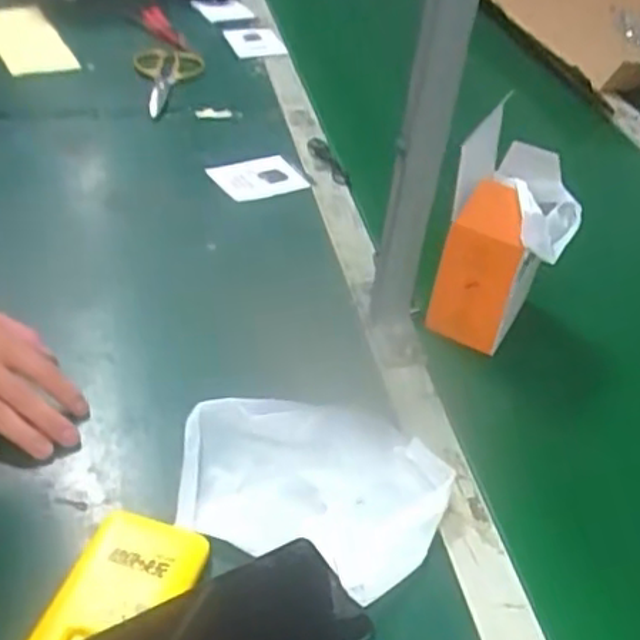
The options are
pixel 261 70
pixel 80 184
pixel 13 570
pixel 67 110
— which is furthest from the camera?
pixel 261 70

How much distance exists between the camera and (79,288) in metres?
0.668

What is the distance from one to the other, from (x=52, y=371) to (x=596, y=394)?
0.511 meters

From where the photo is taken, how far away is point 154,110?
87.8 centimetres

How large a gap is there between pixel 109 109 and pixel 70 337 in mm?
382

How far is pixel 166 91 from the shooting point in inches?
36.04

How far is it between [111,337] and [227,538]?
207 mm

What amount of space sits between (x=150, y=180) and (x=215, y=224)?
90 millimetres

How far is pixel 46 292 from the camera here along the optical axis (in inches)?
25.98

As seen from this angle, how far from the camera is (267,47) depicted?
41.61 inches

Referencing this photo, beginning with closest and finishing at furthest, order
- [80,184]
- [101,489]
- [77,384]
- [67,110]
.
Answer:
1. [101,489]
2. [77,384]
3. [80,184]
4. [67,110]

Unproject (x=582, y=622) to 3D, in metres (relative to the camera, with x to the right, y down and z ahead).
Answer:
(0.251, 0.289, 0.750)

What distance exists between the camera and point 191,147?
85.0 centimetres

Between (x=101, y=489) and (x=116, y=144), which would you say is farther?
(x=116, y=144)

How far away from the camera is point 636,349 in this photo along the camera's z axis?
2.574ft

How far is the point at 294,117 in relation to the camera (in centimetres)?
91.6

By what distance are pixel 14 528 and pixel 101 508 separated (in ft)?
0.175

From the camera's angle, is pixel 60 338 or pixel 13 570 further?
pixel 60 338

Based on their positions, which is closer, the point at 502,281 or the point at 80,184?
the point at 502,281

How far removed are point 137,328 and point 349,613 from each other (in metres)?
0.292

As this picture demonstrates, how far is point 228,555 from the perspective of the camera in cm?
48.8

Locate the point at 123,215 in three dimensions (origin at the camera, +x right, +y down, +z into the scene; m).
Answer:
(-0.186, -0.098, 0.762)

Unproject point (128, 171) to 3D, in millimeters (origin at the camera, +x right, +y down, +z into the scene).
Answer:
(-192, -148, 812)
